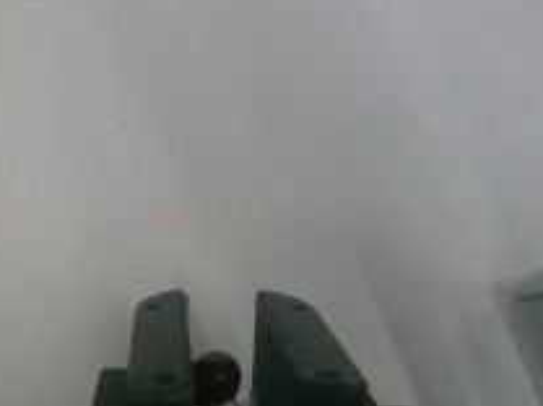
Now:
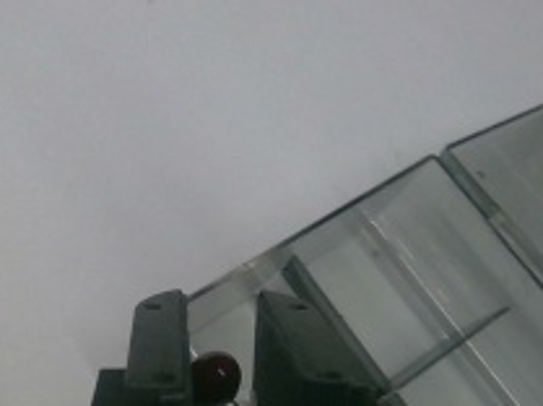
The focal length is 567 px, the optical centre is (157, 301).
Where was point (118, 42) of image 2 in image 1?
out of view
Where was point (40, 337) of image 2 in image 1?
[312, 251]
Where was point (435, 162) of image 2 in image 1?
out of view
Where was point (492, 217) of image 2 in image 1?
out of view
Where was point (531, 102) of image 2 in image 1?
out of view
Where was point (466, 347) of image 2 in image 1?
out of view
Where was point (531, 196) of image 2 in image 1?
out of view
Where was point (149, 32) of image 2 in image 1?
out of view
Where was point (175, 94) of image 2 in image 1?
out of view
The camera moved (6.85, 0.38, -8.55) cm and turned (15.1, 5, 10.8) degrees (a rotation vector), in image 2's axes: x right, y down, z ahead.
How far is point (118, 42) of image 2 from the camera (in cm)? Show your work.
In image 1: out of view, so can't triangulate
Estimated depth ≈ 26.4 cm
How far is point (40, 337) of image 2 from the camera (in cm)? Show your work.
In image 1: (312, 251)
Lens distortion: small
Without the rotation = (312, 251) rotated by (-15.1, -5, -10.8) degrees = (263, 377)
Parallax in x = 263 − 40 = 223 px
Pixels from centre = 263 − 157 = 106 px
Depth = (focal length × move right − pixels from centre × move ahead) ÷ parallax = (567 × 6.85 − 106 × (-8.55)) ÷ 223 = (3883.95 − (-906.3)) ÷ 223 = 4790.25 ÷ 223 = 21.5 cm
